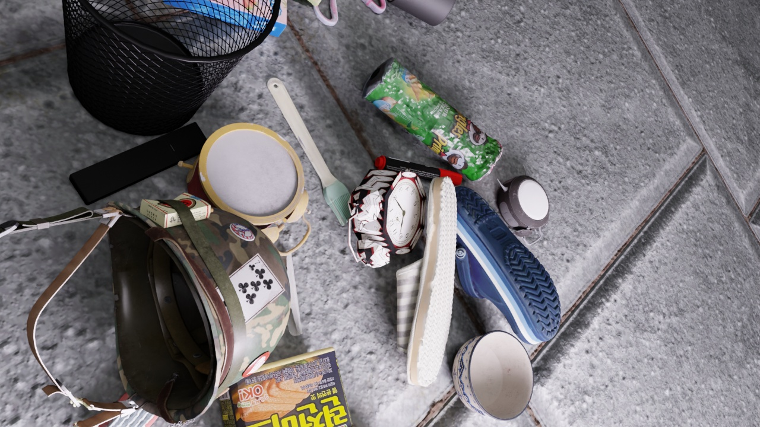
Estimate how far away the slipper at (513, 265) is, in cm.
78.7
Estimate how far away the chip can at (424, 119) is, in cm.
80.8
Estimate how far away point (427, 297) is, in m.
0.69
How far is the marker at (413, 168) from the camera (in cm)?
80.3
